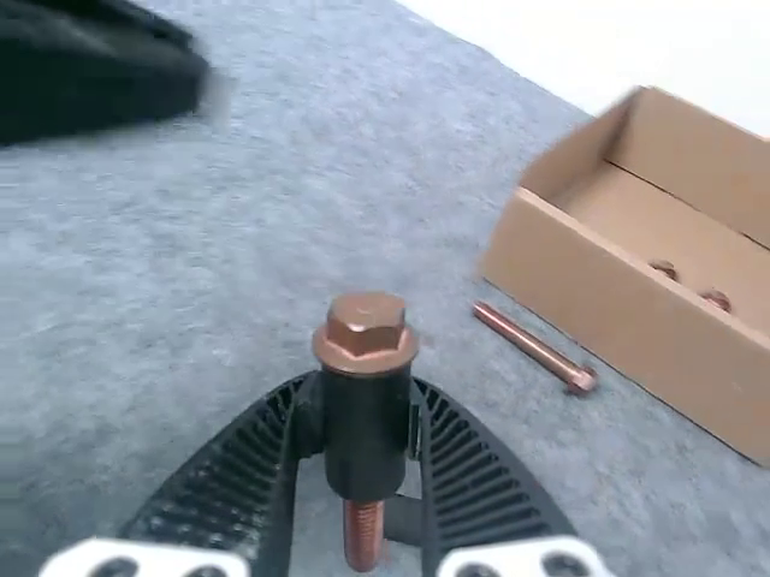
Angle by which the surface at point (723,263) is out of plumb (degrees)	89
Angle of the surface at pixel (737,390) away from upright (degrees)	2
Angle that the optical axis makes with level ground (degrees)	50
